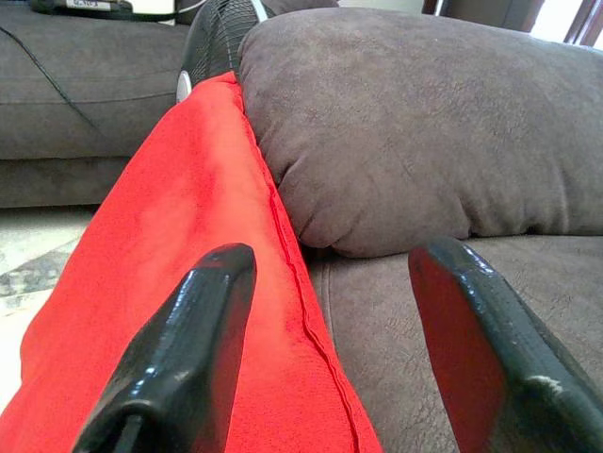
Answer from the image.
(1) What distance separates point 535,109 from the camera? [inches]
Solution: 12.7 inches, roughly.
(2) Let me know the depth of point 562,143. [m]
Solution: Roughly 0.325 metres from the viewpoint.
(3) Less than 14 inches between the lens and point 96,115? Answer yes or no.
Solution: No.
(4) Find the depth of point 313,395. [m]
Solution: I'd estimate 0.153 metres.
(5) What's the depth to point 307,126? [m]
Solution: I'd say 0.278 metres.
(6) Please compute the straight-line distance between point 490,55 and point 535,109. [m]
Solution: About 0.062 metres apart.
